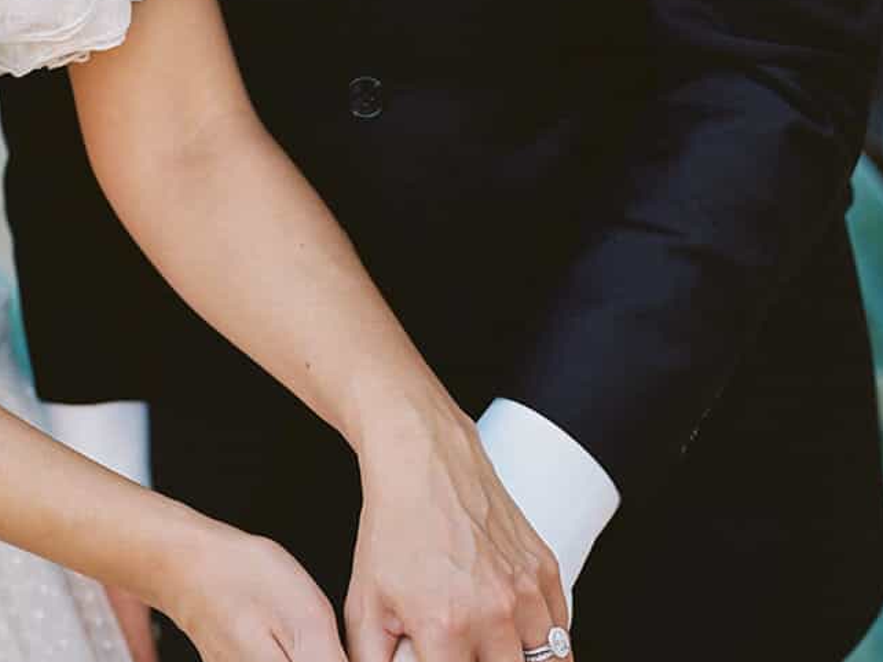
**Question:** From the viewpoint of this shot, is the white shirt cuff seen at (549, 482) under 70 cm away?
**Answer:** no

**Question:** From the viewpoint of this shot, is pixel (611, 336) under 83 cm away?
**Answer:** no

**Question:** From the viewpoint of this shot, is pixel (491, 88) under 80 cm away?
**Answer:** no

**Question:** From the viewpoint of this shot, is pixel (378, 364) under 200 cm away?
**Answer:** yes

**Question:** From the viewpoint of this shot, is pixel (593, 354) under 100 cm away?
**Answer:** no

